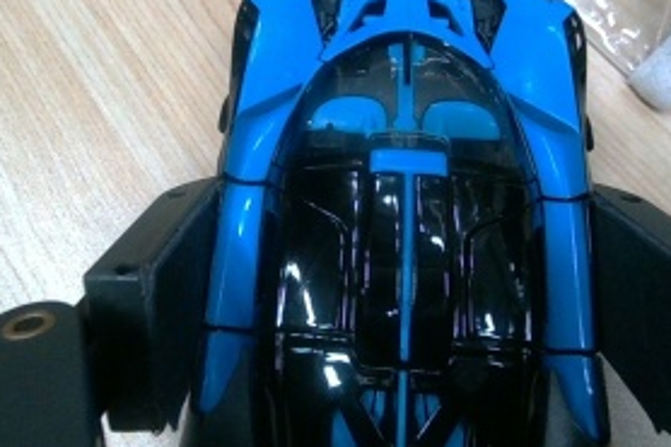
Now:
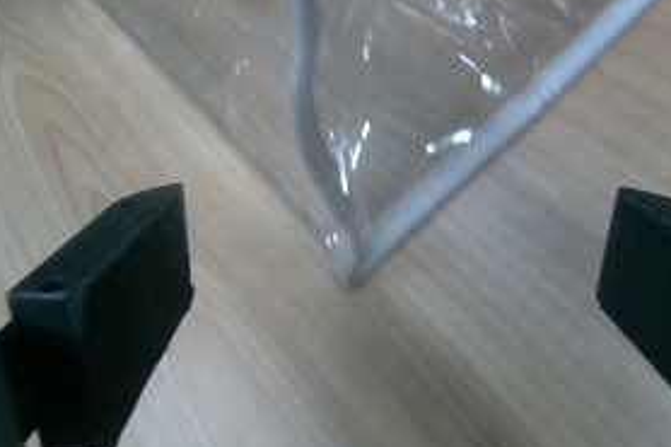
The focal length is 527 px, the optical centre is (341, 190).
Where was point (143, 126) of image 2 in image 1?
out of view
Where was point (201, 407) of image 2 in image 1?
hidden
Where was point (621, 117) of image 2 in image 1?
out of view
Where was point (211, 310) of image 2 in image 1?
hidden
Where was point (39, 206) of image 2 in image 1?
out of view
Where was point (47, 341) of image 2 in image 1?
on the gripper
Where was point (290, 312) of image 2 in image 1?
hidden
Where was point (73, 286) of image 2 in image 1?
on the gripper
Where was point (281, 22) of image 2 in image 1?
out of view
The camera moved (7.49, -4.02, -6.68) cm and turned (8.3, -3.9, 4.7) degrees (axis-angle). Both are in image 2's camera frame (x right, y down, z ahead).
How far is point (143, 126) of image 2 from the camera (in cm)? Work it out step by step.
In image 1: out of view, so can't triangulate
Depth: about 22.9 cm
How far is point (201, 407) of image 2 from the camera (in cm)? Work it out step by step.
In image 1: hidden, so can't triangulate
Depth: about 17.0 cm
